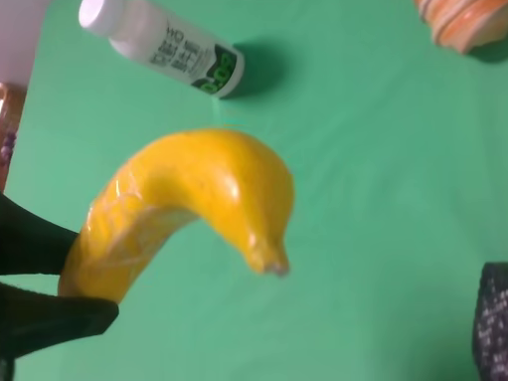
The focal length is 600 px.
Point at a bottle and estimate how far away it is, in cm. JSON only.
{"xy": [142, 30], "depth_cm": 47.2}
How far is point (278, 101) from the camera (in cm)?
50.6
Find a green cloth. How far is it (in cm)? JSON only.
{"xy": [408, 139], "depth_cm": 40.8}
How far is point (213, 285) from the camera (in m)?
0.49
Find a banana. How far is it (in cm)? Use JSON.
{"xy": [120, 241], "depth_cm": 27.7}
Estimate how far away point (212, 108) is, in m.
0.57
